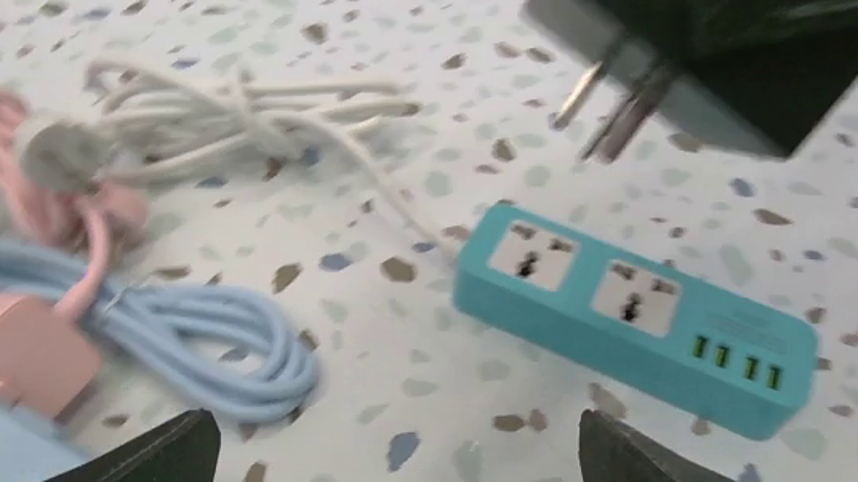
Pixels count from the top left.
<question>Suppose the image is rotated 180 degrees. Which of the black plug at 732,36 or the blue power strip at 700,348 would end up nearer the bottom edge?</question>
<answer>the black plug</answer>
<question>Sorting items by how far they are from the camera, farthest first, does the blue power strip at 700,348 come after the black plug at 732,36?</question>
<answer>no</answer>
